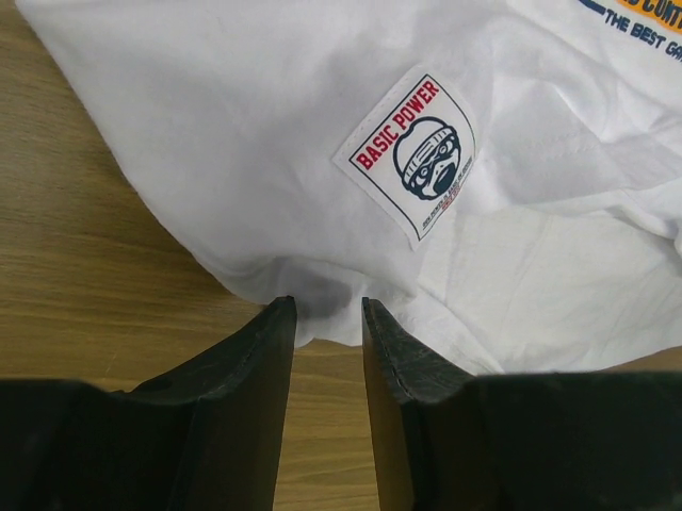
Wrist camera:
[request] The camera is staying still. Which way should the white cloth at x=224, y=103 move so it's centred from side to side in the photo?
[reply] Right.
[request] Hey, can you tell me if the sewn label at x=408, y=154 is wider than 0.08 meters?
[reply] No.
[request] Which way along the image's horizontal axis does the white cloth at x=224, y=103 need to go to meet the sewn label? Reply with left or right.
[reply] Right.
